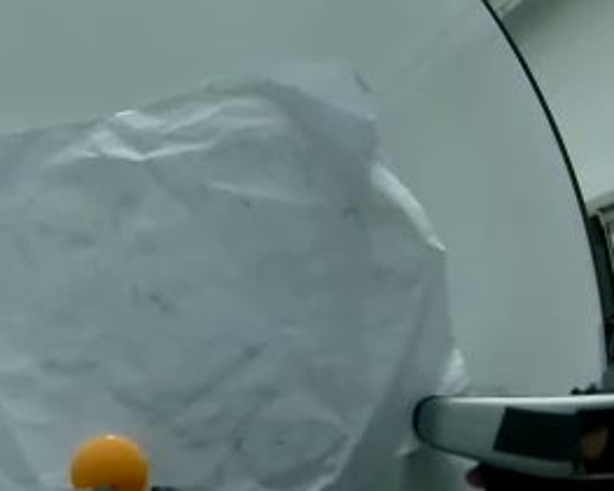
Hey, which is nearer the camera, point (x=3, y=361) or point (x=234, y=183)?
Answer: Point (x=3, y=361)
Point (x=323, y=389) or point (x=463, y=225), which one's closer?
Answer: Point (x=323, y=389)
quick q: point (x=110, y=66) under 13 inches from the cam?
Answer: Yep
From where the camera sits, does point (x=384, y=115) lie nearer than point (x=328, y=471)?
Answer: Nope
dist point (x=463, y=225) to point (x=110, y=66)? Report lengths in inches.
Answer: 9.8 inches
